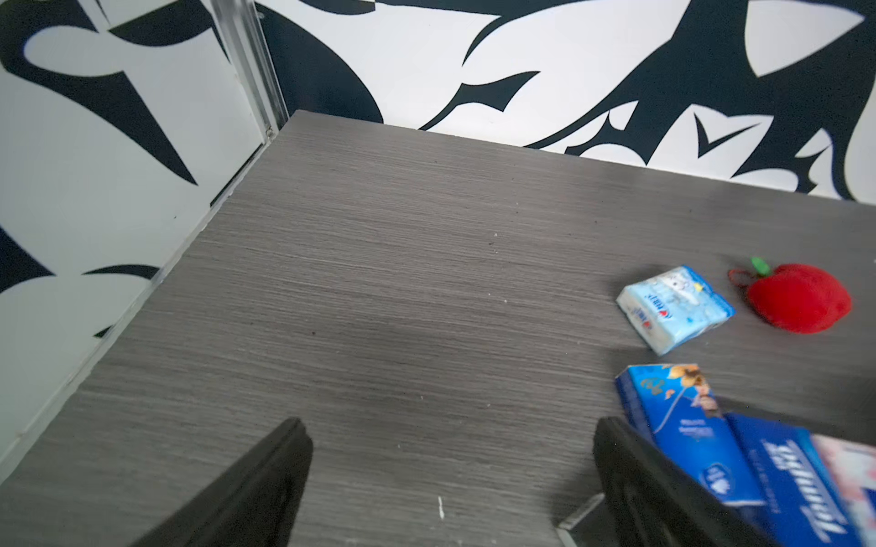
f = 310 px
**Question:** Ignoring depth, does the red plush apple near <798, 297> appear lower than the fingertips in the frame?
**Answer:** No.

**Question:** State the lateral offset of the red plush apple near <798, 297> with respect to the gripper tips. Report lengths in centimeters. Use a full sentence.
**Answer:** The lateral move that lines the hand up with the red plush apple near <798, 297> is 29.9 centimeters to the right.

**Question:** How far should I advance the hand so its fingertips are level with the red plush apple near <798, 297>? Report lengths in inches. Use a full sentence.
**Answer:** Along where the gripper points, the separation between its tips and the red plush apple near <798, 297> is 6.1 inches.

